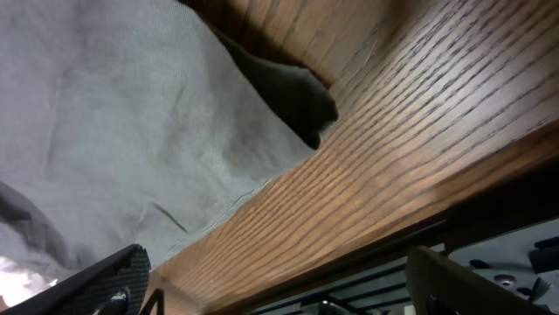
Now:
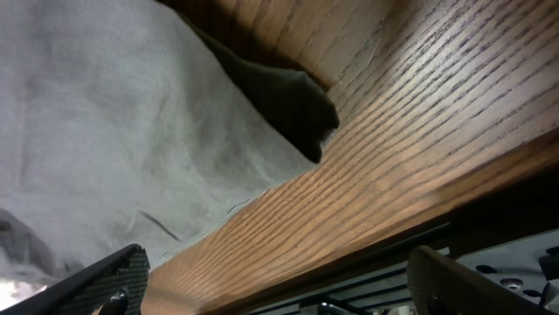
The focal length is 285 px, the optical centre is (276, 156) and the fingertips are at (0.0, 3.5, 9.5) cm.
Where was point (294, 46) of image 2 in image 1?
[299, 45]
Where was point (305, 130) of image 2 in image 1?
[306, 121]
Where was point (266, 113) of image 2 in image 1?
[271, 103]
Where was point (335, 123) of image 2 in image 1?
[334, 116]
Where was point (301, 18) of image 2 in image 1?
[306, 20]
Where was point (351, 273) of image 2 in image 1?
[352, 270]
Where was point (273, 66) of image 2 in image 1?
[280, 63]
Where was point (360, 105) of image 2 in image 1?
[359, 102]
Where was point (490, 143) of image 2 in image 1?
[481, 140]
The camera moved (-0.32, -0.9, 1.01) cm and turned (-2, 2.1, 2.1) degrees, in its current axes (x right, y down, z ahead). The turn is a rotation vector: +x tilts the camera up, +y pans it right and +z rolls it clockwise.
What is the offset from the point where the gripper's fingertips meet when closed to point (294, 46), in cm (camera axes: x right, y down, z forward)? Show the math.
In image 1: (299, 45)
Lens distortion: small
With the camera's turn undone = (299, 45) rotated by (2, -2.1, -2.1) degrees = (284, 33)
Shift in y = 33 - 46 = -13 px
Pixels from centre = 33 - 156 = -123 px
Depth = (focal length * move down - pixels from centre * move ahead) / shift = (285 * (-0.9) - (-123) * 1.01) / (-13) = (-256.5 - (-124.23)) / (-13) = -132.27 / (-13) = 10.2 cm
Right of the camera = (x - centre x) * depth / focal length = (294 - 276) * 10.2 / 285 = 0.6 cm
Down from the camera = (y - centre y) * depth / focal length = (46 - 156) * 10.2 / 285 = -3.9 cm
From the fingertips = (right, down, depth) - fingertips = (0.6, -3.9, 10.2) - (0.0, 3.5, 9.5) = (0.6, -7.4, 0.7) cm
If I closed now, would that point be between the fingertips? no
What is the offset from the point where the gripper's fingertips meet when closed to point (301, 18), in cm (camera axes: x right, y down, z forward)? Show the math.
In image 1: (306, 20)
Lens distortion: small
With the camera's turn undone = (306, 20) rotated by (2, -2.1, -2.1) degrees = (291, 7)
Shift in y = 7 - 18 = -11 px
Pixels from centre = 7 - 156 = -149 px
Depth = (focal length * move down - pixels from centre * move ahead) / shift = (285 * (-0.9) - (-149) * 1.01) / (-11) = (-256.5 - (-150.49)) / (-11) = -106.01 / (-11) = 9.6 cm
Right of the camera = (x - centre x) * depth / focal length = (301 - 276) * 9.6 / 285 = 0.8 cm
Down from the camera = (y - centre y) * depth / focal length = (18 - 156) * 9.6 / 285 = -4.6 cm
From the fingertips = (right, down, depth) - fingertips = (0.8, -4.6, 9.6) - (0.0, 3.5, 9.5) = (0.8, -8.1, 0.1) cm
If I closed now, would that point be between the fingertips? no
